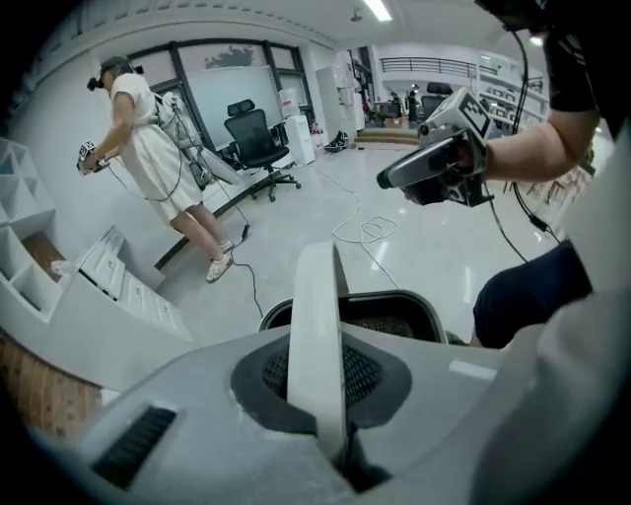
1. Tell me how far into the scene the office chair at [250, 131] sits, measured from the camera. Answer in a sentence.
From the viewpoint of this photo, the office chair at [250, 131] is 152 centimeters away.
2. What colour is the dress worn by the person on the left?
White or cream
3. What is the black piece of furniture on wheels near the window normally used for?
It is normally used for sitting on, often at a desk.
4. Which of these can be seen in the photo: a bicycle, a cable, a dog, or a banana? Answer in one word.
Cable
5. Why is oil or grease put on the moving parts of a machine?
It reduces friction so the parts move smoothly and wear out more slowly.
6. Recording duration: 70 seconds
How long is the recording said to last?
The recording is said to last 70 seconds.
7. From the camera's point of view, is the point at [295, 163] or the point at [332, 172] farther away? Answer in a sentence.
Between the point at [332, 172] and the point at [295, 163], the one lying at greater depth is the point at [295, 163].
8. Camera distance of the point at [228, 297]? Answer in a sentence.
The photo places the point at [228, 297] at a depth of 89 centimeters.
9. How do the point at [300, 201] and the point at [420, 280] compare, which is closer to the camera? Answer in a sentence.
Depth-wise, of the point at [300, 201] and the point at [420, 280], the nearer is the point at [420, 280].
